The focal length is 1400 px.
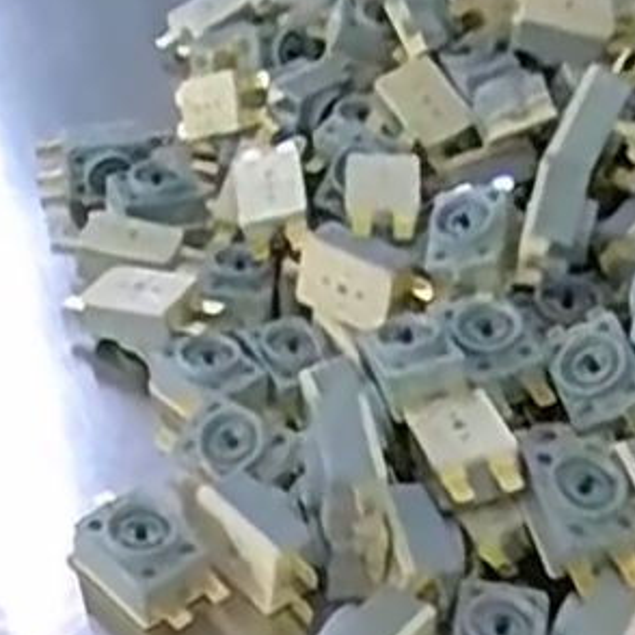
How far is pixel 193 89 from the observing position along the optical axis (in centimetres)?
63.8

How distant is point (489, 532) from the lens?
0.43 m

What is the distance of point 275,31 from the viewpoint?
0.69 m

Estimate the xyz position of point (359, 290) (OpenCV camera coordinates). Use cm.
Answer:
(1.5, -0.9, 49.3)

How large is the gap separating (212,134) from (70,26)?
13.35 inches

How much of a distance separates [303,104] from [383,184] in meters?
0.10

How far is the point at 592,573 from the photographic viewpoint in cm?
41.2

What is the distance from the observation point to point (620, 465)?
423mm

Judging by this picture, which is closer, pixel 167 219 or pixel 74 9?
pixel 167 219

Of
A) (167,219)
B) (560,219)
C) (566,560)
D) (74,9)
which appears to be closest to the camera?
(566,560)

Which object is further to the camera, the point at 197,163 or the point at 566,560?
the point at 197,163

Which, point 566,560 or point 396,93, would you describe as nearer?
point 566,560

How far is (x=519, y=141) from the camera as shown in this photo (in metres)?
0.55

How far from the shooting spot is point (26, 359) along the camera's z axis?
108.1cm

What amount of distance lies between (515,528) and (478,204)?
0.12 m

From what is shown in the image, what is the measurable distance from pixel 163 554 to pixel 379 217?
0.528ft

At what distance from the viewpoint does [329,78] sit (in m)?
0.62

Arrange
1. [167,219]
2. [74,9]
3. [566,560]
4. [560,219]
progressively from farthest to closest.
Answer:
[74,9]
[167,219]
[560,219]
[566,560]

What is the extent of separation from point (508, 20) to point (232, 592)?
290 millimetres

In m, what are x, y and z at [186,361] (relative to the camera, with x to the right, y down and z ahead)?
(-0.045, 0.015, 0.482)

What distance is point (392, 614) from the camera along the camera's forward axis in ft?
1.27

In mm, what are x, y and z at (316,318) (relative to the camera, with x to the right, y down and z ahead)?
(-1, 0, 498)

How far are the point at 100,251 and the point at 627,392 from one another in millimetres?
203
